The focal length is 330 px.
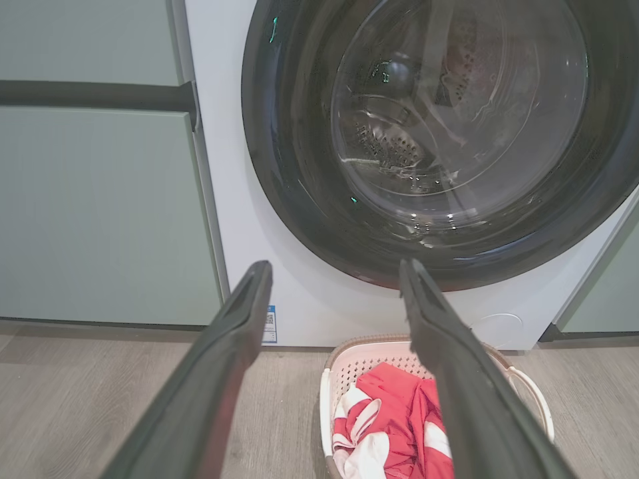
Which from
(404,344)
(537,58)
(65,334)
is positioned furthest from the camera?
(65,334)

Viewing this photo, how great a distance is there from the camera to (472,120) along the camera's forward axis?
15.56 inches

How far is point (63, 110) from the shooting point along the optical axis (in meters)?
0.39

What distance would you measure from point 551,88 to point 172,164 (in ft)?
1.54

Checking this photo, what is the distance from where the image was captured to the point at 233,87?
1.205 ft

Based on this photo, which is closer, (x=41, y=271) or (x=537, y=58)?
(x=537, y=58)

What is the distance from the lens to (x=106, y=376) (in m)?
0.66

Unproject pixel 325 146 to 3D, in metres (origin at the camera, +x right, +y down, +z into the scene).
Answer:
(0.007, -0.115, 0.405)

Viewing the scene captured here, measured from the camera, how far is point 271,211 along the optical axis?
1.531 ft

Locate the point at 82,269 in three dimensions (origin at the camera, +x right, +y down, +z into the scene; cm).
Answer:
(-38.0, 4.8, 55.2)

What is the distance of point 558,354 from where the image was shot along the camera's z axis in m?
0.68

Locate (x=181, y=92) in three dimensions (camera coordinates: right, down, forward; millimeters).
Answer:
(-155, -165, 376)

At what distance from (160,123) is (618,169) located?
55.2cm

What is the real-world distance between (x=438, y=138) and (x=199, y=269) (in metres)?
0.41

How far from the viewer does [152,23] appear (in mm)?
331

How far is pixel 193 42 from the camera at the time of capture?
13.40 inches

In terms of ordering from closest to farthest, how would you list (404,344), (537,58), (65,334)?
(537,58) → (404,344) → (65,334)

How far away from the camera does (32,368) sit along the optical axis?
0.67m

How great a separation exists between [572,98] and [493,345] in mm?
485

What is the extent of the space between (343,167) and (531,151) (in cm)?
25.1

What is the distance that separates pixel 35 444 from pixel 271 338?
0.41 meters

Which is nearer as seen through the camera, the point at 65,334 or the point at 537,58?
the point at 537,58
